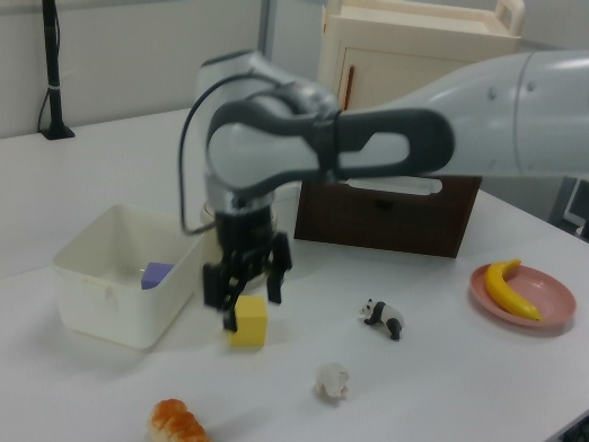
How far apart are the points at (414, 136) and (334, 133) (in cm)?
7.5
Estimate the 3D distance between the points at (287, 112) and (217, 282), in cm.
25.1
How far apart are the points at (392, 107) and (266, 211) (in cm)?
27.2
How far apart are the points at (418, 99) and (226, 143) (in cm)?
19.1
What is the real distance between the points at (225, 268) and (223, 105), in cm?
21.0
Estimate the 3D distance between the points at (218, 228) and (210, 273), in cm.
5.9
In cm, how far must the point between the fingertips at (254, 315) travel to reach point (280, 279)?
6.2
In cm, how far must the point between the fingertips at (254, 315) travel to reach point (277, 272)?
6.8
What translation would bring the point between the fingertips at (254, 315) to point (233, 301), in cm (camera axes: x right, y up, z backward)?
-2.9, 2.1, 5.9
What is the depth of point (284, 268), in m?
0.970
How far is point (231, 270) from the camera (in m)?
0.889
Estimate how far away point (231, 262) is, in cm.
88.4
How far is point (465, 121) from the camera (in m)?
0.608
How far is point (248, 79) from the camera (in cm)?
77.9
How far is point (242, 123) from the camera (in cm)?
68.5
